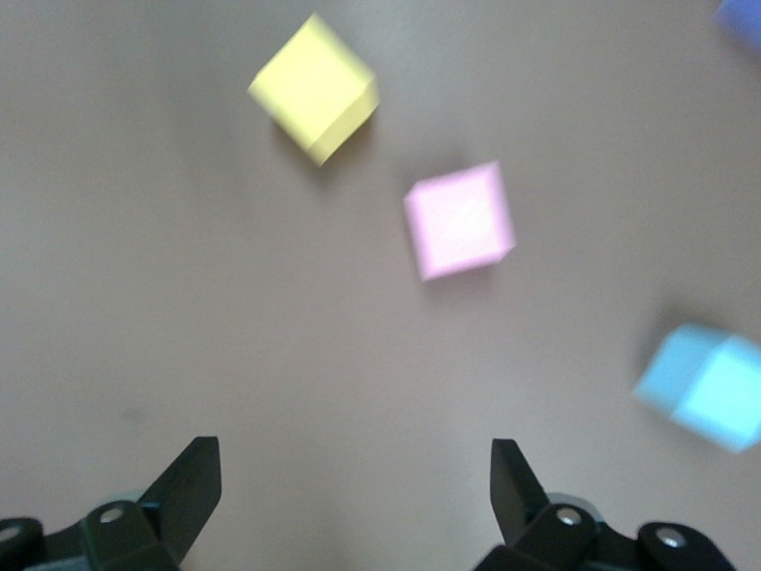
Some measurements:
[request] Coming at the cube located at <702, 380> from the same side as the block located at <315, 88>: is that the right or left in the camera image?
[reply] left
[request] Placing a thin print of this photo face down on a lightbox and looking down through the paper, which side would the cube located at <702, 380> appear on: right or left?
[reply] left
